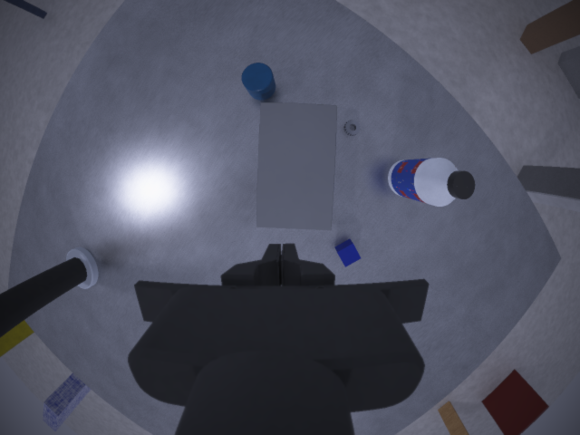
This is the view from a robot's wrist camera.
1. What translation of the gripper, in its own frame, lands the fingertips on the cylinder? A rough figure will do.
To land the fingertips on the cylinder, translate the gripper 4cm left, 17cm up and 23cm forward.
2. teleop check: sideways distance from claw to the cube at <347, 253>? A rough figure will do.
The horizontal offset in the image from the tool tip to the cube at <347, 253> is 9cm right.
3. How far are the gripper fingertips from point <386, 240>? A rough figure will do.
Distance from the fingertips to point <386, 240>: 32cm.
